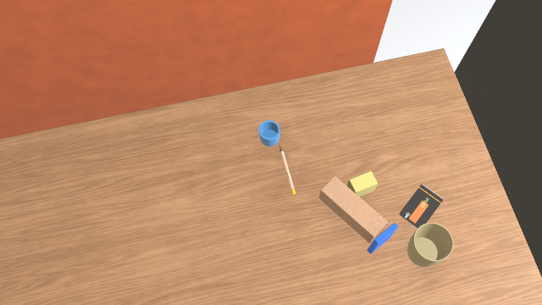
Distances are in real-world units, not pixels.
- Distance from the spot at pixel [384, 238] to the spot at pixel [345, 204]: 11 cm
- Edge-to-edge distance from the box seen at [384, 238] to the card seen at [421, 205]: 5 cm
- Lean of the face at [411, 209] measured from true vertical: 90 degrees
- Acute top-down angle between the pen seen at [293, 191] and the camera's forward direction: 14 degrees
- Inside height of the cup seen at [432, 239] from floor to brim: 8 cm
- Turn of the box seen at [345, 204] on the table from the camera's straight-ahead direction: 45 degrees
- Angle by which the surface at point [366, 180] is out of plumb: 90 degrees
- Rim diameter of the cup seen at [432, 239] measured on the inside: 7 cm
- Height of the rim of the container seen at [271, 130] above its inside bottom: 3 cm
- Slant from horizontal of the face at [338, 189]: 0 degrees
